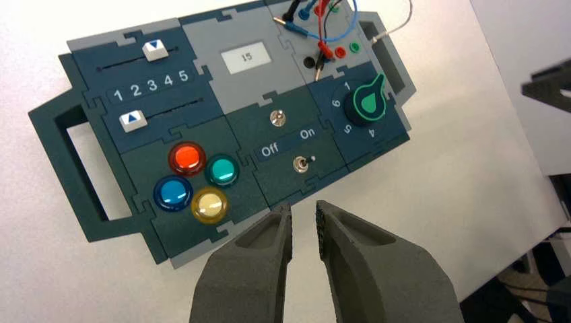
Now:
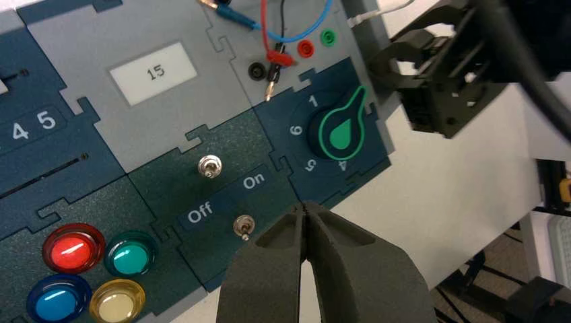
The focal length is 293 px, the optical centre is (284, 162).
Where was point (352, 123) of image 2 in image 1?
[376, 96]
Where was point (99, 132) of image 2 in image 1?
[211, 86]
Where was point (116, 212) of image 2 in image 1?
[215, 139]
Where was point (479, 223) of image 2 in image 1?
[507, 231]
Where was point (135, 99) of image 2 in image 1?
[234, 70]
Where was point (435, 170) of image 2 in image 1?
[454, 175]
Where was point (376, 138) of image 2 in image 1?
[396, 117]
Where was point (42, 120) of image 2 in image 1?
[181, 75]
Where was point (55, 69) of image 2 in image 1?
[192, 49]
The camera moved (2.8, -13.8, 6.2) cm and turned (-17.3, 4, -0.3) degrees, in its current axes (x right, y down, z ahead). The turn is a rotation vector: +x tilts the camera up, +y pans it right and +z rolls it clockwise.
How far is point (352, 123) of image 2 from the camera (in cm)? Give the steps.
Same point in image 1: (376, 96)
Lens distortion: small
Without the rotation = (376, 96) rotated by (17.3, -4, 0.3) degrees = (364, -4)
Disparity in y = -4 - 123 = -127 px
Pixels from centre = -4 - 162 = -166 px
Depth = (focal length · move down - pixels from centre · move ahead) / disparity = (293 · (-13.8) - (-166) · 6.2) / (-127) = (-4043.4 - (-1029.2)) / (-127) = -3014.2 / (-127) = 23.7 cm
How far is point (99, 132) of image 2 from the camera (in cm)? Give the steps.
Same point in image 1: (211, 86)
Lens distortion: small
Without the rotation = (211, 86) rotated by (17.3, -4, 0.3) degrees = (177, -24)
Disparity in y = -24 - 132 = -156 px
Pixels from centre = -24 - 162 = -186 px
Depth = (focal length · move down - pixels from centre · move ahead) / disparity = (293 · (-13.8) - (-186) · 6.2) / (-156) = (-4043.4 - (-1153.2)) / (-156) = -2890.2 / (-156) = 18.5 cm
